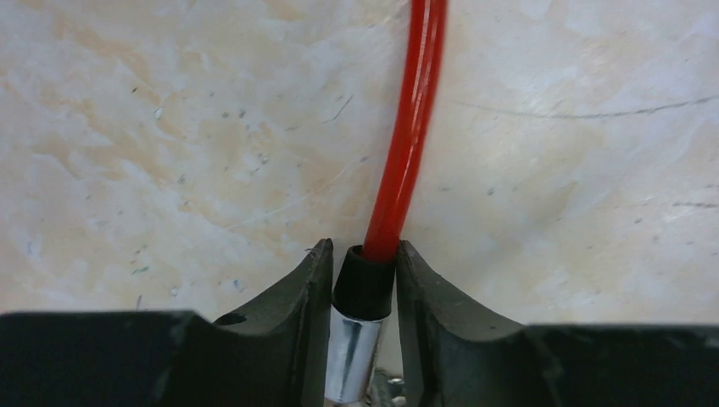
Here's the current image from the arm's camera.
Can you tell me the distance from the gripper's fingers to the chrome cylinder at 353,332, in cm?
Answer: 3.2 cm
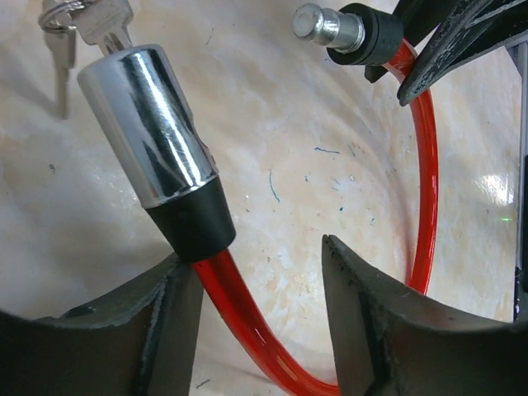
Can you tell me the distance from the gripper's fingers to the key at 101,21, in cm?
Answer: 9.7 cm
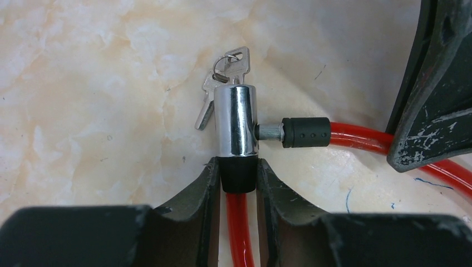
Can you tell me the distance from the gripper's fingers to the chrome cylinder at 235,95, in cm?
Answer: 4.4 cm
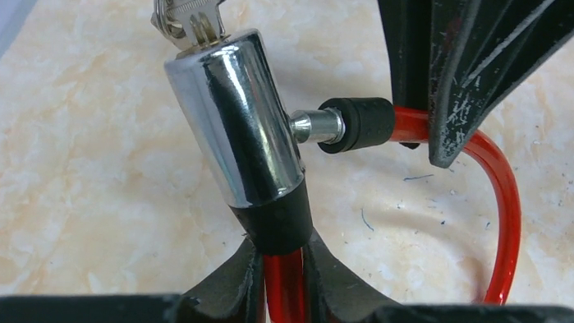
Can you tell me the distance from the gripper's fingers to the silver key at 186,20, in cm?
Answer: 9.1 cm
